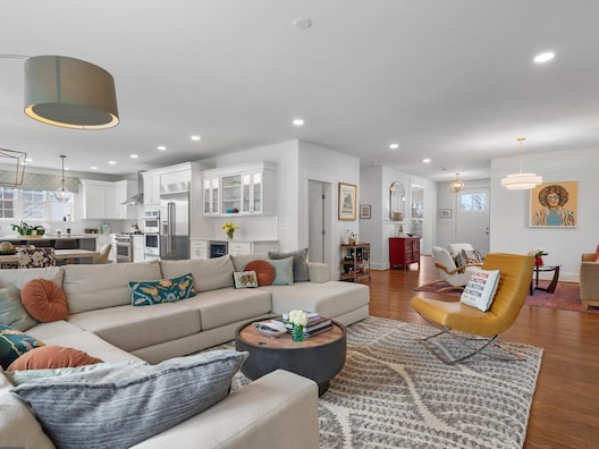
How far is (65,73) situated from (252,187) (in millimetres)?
4549

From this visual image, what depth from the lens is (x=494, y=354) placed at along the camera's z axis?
115 inches

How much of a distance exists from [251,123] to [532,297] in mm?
5087

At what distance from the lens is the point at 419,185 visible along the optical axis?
34.5 feet

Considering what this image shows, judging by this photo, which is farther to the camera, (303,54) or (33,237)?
(33,237)

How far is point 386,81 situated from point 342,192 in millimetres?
3551

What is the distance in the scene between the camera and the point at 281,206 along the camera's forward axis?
621 cm

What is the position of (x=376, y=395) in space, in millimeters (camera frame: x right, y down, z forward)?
(527, 1174, 2255)

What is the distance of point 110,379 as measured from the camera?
89 centimetres

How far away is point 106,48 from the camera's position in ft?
9.52

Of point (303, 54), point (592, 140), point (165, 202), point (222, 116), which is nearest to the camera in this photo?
point (303, 54)

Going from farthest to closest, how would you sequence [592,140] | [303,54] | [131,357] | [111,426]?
[592,140] > [303,54] > [131,357] > [111,426]

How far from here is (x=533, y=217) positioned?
680 centimetres

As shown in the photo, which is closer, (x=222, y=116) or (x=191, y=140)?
(x=222, y=116)

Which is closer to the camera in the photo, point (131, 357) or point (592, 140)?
point (131, 357)

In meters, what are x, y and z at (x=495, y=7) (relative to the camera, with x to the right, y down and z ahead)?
(1.35, -1.49, 2.28)

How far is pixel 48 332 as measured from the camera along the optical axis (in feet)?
7.52

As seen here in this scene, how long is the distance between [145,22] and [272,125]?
2.66 m

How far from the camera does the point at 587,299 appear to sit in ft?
14.5

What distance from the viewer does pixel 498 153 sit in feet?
22.7

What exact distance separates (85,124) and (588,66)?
425 centimetres

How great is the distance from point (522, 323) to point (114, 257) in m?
9.38

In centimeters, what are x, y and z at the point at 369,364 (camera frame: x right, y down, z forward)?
(58, 117, 275)
